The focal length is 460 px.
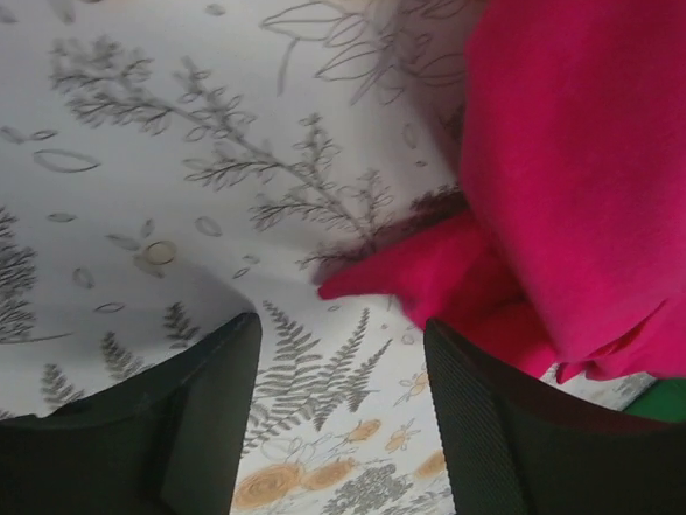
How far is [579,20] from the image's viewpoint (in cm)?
8.3

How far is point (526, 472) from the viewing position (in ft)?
0.209

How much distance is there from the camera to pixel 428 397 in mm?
246

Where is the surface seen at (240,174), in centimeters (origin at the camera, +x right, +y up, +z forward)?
(-2.6, 2.1, 11.6)

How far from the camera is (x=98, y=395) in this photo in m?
0.082

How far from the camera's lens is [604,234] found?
0.358 ft

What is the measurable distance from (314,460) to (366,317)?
102 millimetres

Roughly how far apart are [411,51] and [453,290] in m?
0.086

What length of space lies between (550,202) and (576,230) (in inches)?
0.45

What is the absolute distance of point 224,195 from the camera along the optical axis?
118mm

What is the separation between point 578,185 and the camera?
10.2 centimetres

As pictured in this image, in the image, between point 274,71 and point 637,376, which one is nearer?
point 274,71

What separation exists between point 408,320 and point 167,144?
121mm

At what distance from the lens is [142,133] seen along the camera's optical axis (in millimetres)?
99

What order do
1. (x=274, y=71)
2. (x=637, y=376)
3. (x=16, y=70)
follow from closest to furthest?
(x=16, y=70), (x=274, y=71), (x=637, y=376)

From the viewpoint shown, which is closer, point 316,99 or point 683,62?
point 683,62

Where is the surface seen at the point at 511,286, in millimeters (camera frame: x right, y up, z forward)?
(64, -11, 173)

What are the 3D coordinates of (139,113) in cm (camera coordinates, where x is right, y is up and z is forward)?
(-4.3, 3.0, 9.7)

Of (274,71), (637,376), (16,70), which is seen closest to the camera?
(16,70)

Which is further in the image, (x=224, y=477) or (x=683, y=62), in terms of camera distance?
(x=224, y=477)

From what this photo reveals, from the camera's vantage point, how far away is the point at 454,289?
6.66 inches

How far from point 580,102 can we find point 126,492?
10.4 centimetres

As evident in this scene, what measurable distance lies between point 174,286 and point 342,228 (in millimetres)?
52
